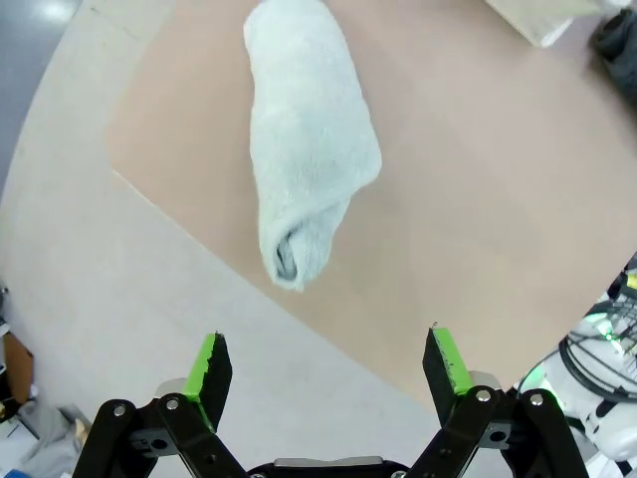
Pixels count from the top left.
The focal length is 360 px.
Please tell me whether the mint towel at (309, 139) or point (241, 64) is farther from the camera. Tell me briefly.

The farther one is point (241, 64).

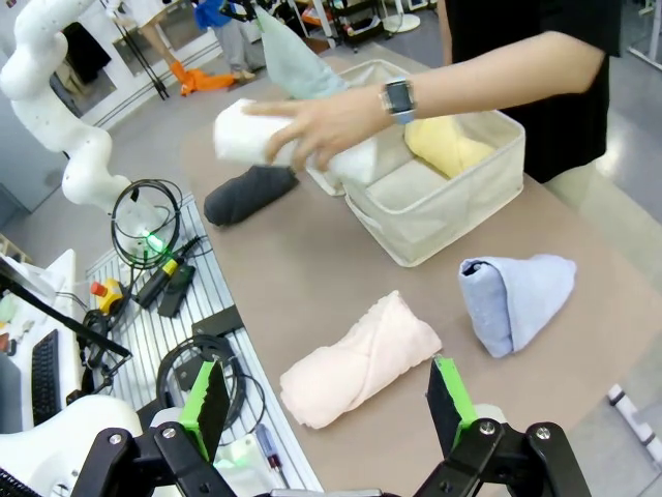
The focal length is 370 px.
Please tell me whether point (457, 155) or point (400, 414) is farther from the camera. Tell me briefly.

The farther one is point (457, 155).

